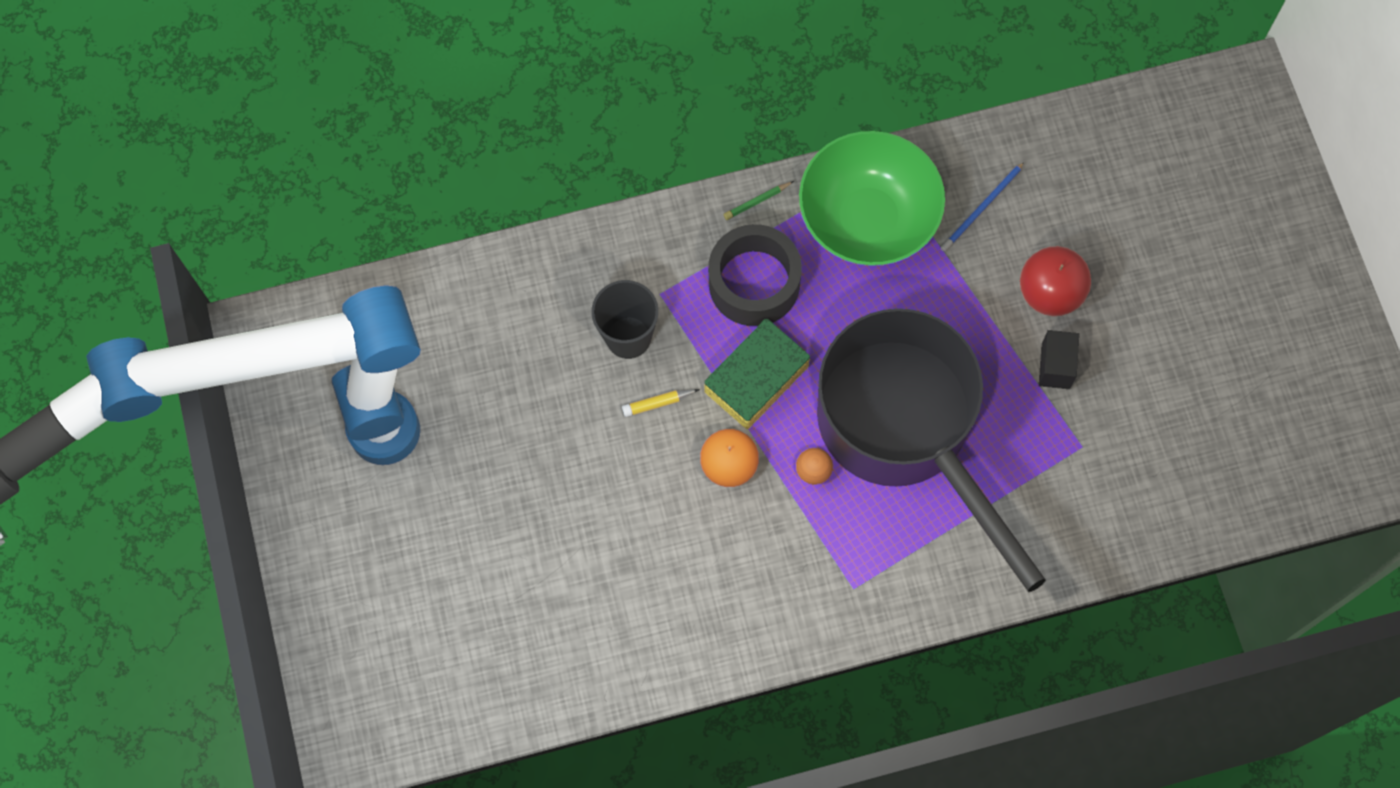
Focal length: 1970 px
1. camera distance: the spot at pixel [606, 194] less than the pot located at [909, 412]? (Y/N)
N
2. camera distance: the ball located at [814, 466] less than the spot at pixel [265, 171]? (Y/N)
Y
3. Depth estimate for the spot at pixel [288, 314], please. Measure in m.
It's about 2.17 m away.
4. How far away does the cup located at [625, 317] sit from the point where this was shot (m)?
Estimated at 2.16 m.
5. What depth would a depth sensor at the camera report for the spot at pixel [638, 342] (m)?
About 2.08 m.
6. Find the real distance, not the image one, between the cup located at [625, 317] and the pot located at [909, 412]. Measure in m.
About 0.33 m.
